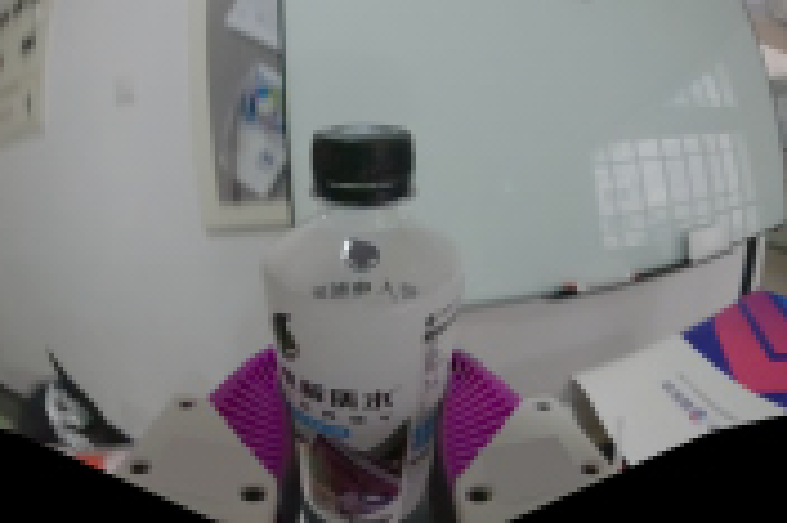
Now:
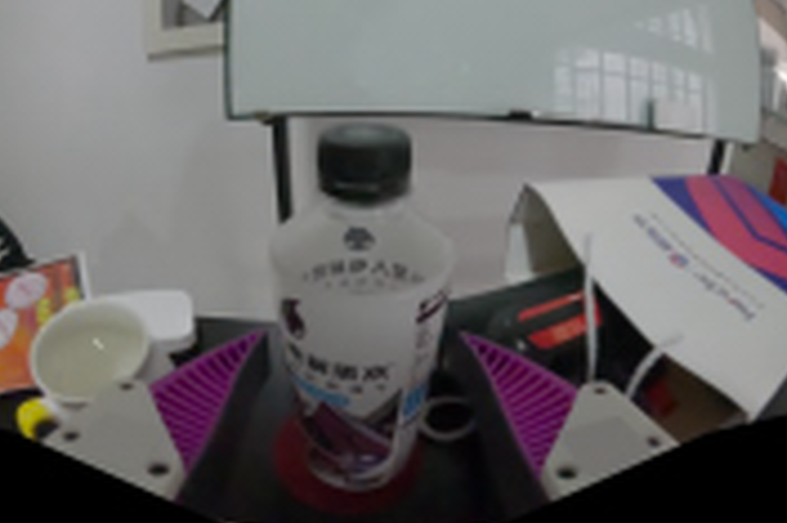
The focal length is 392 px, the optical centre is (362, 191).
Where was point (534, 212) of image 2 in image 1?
[578, 395]
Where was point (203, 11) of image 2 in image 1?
[258, 189]
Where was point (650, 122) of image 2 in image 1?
[685, 255]
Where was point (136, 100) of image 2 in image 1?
[198, 270]
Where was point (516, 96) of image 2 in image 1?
[561, 270]
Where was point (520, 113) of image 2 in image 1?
[567, 289]
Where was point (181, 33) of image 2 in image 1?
[238, 209]
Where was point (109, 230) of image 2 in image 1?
[174, 384]
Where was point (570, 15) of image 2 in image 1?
[604, 178]
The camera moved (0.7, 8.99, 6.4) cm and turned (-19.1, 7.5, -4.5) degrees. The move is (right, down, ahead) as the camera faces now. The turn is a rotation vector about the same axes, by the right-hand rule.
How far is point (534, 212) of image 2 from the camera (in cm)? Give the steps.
In image 1: (578, 395)
Lens distortion: too large to triangulate
Estimated depth: about 34.5 cm
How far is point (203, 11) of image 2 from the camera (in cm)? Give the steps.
In image 1: (258, 189)
Lens distortion: too large to triangulate
Estimated depth: about 83.5 cm
